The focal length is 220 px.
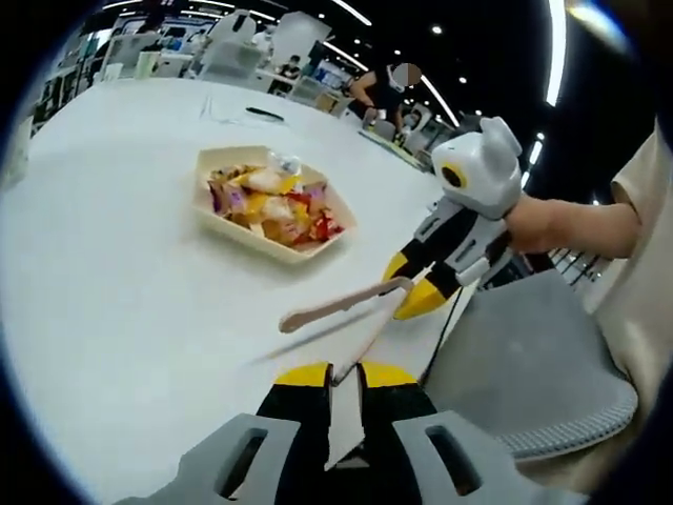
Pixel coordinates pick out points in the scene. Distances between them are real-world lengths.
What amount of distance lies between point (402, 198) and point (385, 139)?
1305mm

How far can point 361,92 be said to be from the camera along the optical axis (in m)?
1.328

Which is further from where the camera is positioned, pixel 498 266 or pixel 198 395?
pixel 498 266

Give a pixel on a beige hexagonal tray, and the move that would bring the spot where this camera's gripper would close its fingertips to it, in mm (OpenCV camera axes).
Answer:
(276, 245), offset (-52, -61, 58)

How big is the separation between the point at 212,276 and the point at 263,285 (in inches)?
1.80

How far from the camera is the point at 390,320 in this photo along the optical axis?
9.58 inches

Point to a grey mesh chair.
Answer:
(526, 368)

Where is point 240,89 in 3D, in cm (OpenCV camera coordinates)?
(-43.0, -71.7, 67.9)

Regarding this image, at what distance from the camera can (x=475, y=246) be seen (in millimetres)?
166

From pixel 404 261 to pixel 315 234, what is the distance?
0.097 meters

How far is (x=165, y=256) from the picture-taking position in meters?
0.146

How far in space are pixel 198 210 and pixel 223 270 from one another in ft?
0.185

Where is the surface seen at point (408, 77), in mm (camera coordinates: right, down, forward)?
(546, -1458, 1303)

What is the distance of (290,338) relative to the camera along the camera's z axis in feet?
0.549

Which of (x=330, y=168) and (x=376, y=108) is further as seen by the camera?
(x=376, y=108)

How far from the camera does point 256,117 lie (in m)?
0.482

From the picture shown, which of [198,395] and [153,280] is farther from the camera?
[153,280]

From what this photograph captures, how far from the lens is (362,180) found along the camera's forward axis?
522 mm

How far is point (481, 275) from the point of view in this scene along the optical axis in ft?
0.544
